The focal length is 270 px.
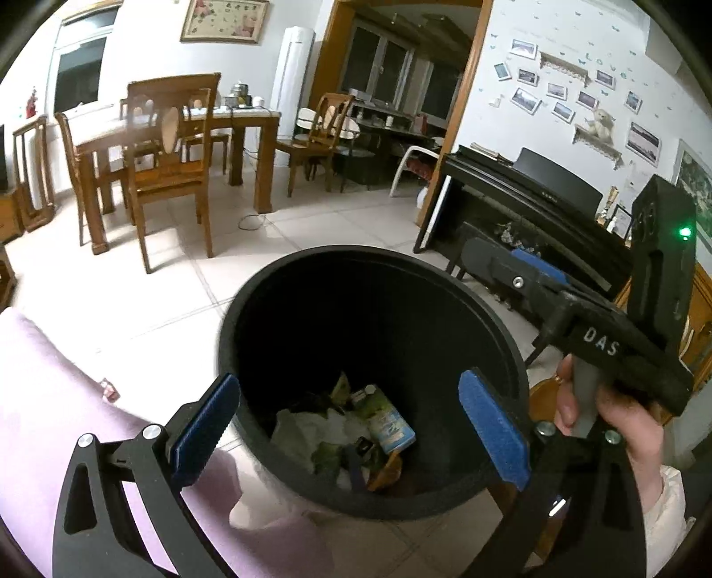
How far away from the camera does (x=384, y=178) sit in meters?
3.192

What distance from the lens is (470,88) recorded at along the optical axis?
1558 mm

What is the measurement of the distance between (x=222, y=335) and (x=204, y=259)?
1477mm

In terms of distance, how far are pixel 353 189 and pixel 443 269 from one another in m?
1.466

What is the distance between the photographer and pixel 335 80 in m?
2.863

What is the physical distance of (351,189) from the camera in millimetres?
2798

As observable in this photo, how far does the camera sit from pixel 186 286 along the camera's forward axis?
4.094 ft

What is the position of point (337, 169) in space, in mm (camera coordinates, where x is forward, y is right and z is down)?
(2919, -141, -1490)

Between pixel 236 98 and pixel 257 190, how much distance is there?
855mm

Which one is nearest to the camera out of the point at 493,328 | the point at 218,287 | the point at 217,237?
the point at 493,328

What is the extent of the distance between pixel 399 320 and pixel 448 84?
519.8 centimetres

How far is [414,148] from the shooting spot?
2.480 metres

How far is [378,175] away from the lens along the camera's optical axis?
9.908 feet

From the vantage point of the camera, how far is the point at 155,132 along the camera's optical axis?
35.03 inches

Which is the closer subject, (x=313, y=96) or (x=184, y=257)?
(x=184, y=257)

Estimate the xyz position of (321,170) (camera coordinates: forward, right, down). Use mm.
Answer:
(2944, -333, -1484)

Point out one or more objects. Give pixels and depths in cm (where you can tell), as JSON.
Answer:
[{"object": "small green-and-blue carton", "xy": [392, 423], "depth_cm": 35.7}, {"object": "black round trash bin", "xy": [338, 276], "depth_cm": 32.2}, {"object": "black piano", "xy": [548, 209], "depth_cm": 111.1}, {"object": "purple-covered seat", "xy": [58, 400]}]
